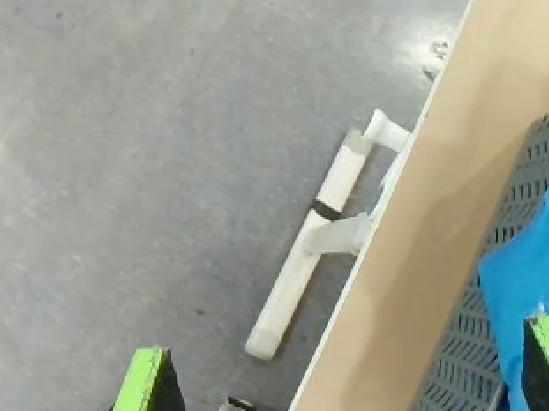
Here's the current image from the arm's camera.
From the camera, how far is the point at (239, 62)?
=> 1.35 m.
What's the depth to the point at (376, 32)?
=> 1.39 m.
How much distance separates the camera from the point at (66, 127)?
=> 1.30 m.
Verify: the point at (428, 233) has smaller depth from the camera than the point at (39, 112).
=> Yes.
